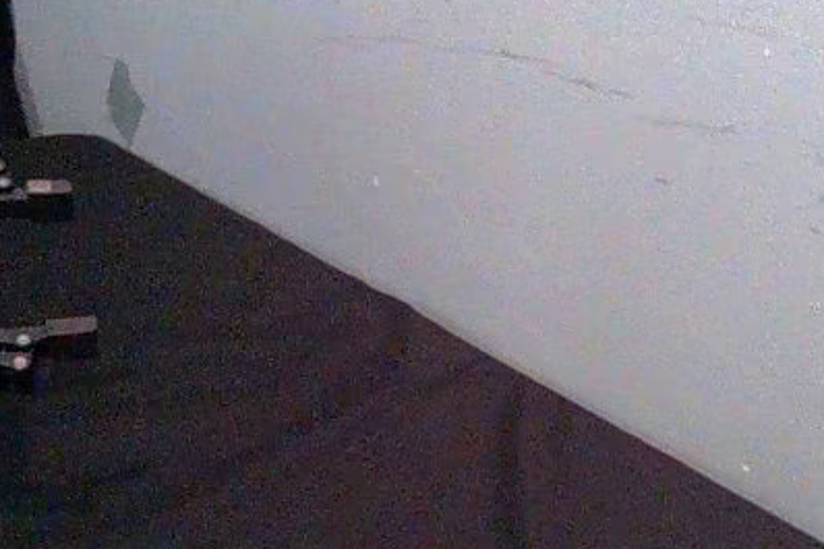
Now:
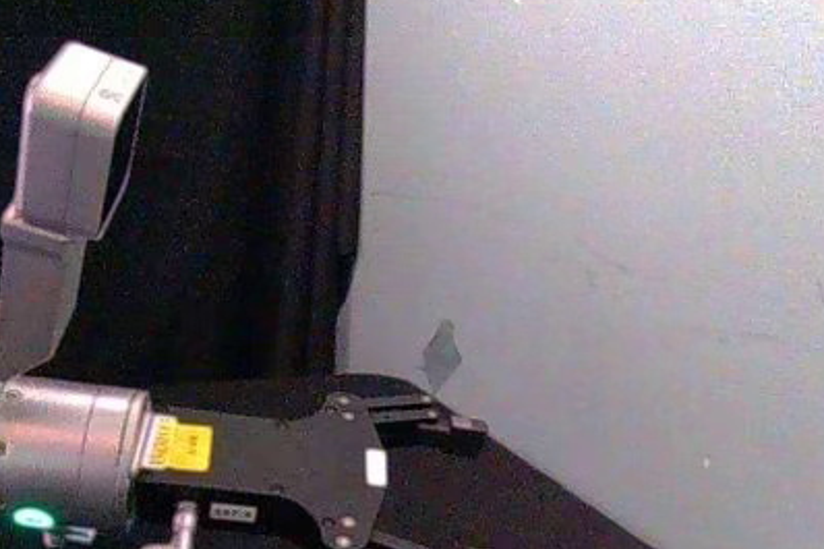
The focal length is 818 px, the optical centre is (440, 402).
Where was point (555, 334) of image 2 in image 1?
[221, 61]
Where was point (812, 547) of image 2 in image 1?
[470, 251]
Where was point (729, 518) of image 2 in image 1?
[403, 234]
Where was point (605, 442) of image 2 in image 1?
[288, 174]
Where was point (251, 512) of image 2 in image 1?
out of view
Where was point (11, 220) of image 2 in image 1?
out of view
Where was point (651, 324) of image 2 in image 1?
[302, 38]
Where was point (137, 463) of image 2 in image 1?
out of view
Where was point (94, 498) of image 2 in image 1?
out of view
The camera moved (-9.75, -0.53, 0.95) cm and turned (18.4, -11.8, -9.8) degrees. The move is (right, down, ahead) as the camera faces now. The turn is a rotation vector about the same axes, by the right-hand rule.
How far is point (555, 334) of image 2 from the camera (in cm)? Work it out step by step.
In image 1: (221, 61)
Lens distortion: small
Corrected for the turn = (221, 61) rotated by (-18.4, 11.8, 9.8) degrees = (438, 331)
Disparity in x = 438 - 555 = -117 px
Pixels from centre = 438 - 440 = -2 px
Depth = (focal length × move right - pixels from centre × move ahead) / disparity = (818 × (-9.75) - (-2) × 0.95) / (-117) = (-7975.5 - (-1.9)) / (-117) = -7973.6 / (-117) = 68.2 cm
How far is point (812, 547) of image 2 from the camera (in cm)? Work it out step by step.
In image 1: (470, 251)
Lens distortion: small
Corrected for the turn = (470, 251) rotated by (-18.4, 11.8, 9.8) degrees = (646, 538)
Disparity in x = 646 - 812 = -166 px
Pixels from centre = 646 - 440 = 206 px
Depth = (focal length × move right - pixels from centre × move ahead) / disparity = (818 × (-9.75) - 206 × 0.95) / (-166) = (-7975.5 - 195.7) / (-166) = -8171.2 / (-166) = 49.2 cm
